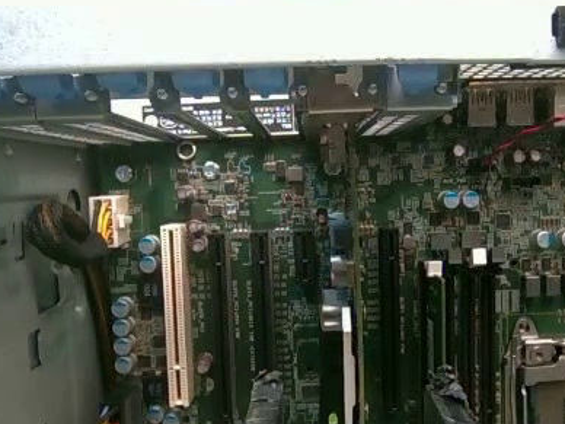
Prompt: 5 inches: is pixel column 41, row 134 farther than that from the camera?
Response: yes

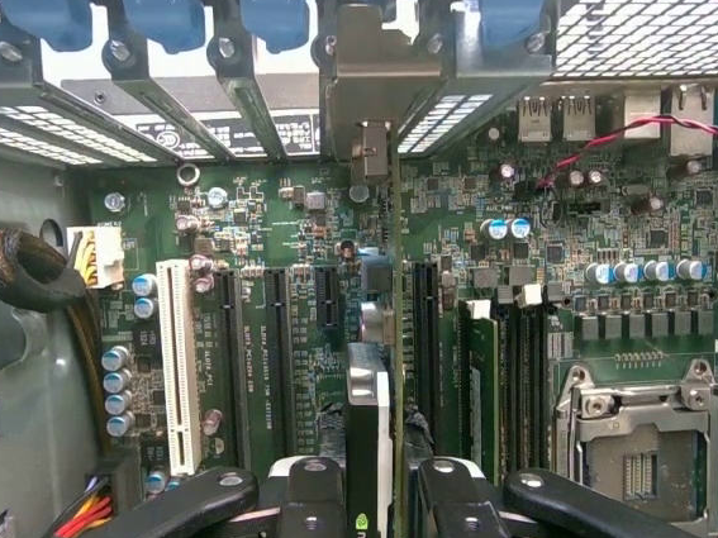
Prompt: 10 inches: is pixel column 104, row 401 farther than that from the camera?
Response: no

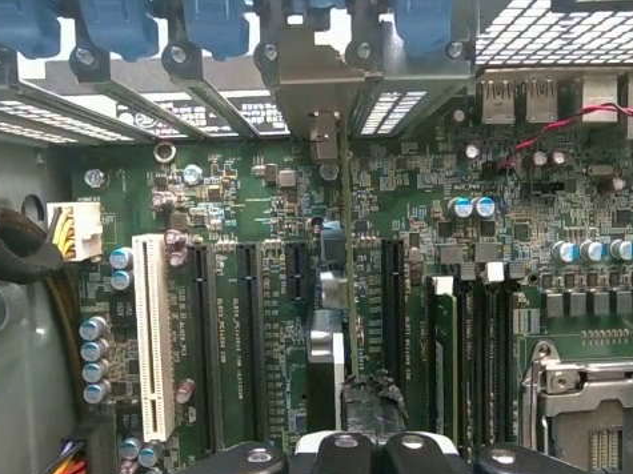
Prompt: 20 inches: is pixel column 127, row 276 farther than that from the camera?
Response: no

